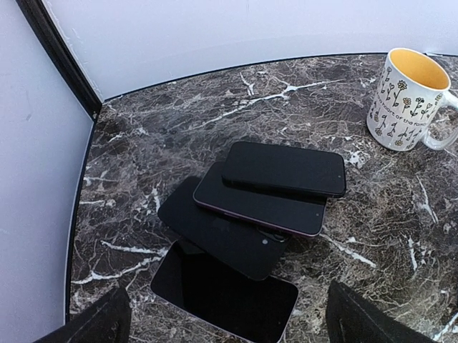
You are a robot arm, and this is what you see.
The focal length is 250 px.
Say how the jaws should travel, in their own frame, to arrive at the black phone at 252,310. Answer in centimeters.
You'd move 2.5 centimeters right, 12.1 centimeters down and 7.6 centimeters forward.
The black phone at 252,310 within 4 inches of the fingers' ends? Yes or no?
No.
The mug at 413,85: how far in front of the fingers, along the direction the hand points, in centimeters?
Approximately 15.6 centimeters.
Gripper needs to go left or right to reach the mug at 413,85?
It's right for the mug at 413,85.
